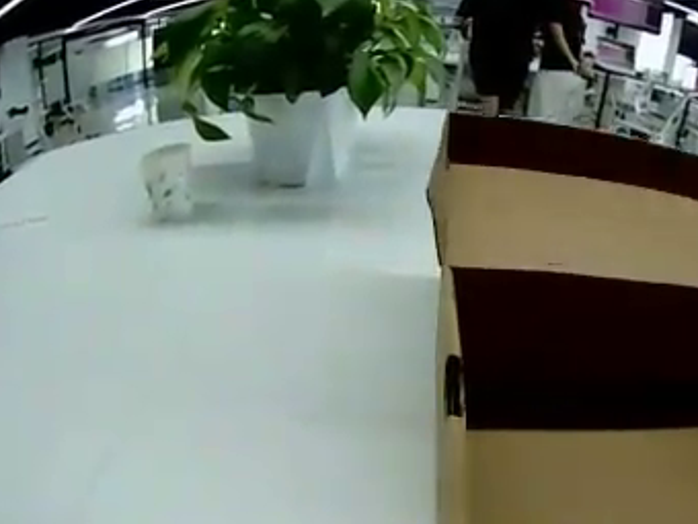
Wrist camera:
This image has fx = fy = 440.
**Distance from camera: which is greater, the spot at x=491, y=294 or the spot at x=241, y=430? Use a full sentence.**
In terms of distance to the camera, between the spot at x=491, y=294 and the spot at x=241, y=430 the larger belongs to the spot at x=241, y=430.

**Of the spot at x=491, y=432 and the spot at x=382, y=362, which one is farther from the camera? Use a full sentence.**
Of the two, the spot at x=382, y=362 and the spot at x=491, y=432, the farther is the spot at x=382, y=362.

**how about the spot at x=419, y=218, is it farther than 20 cm from the camera**
yes

**Which is more close to camera, the spot at x=460, y=99 or the spot at x=561, y=153? Use a full sentence.**
Depth-wise, of the spot at x=460, y=99 and the spot at x=561, y=153, the nearer is the spot at x=561, y=153.

